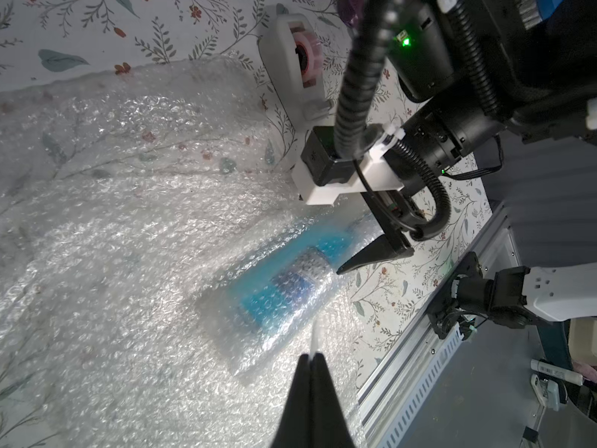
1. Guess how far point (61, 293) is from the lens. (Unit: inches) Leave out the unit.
8.7
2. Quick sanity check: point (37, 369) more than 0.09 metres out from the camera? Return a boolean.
true
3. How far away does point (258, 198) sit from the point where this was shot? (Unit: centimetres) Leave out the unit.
31.1
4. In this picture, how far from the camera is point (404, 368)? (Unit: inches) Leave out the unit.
16.6
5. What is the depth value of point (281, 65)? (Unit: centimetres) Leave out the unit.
30.6
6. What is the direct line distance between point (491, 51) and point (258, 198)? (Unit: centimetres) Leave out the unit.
24.3
